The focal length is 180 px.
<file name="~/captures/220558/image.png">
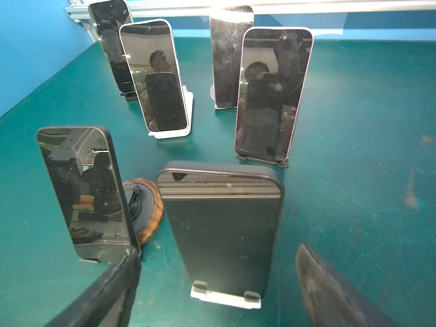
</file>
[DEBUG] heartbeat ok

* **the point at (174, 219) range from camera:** 12.5 cm.
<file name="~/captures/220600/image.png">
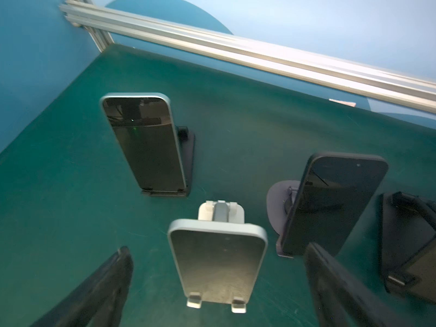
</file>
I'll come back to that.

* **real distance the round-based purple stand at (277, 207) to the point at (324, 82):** 19.9 cm.
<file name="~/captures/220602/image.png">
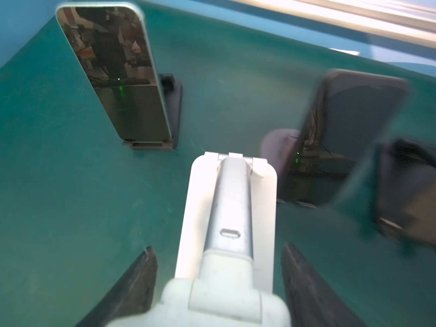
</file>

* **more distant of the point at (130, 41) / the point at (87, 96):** The point at (87, 96).
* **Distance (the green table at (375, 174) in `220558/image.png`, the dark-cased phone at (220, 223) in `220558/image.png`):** 24.1 cm.
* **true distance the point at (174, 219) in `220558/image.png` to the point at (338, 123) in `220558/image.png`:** 29.7 cm.
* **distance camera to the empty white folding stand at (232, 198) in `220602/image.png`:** 8.9 cm.
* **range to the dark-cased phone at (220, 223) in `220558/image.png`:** 12.2 cm.
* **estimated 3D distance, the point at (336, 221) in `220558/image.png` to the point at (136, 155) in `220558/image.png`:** 30.3 cm.
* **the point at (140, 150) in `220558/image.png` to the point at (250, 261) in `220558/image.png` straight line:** 25.2 cm.
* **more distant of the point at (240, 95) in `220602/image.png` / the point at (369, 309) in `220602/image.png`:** The point at (240, 95) in `220602/image.png`.
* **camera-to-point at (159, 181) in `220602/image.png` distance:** 25.2 cm.
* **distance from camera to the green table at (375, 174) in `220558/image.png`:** 24.6 cm.
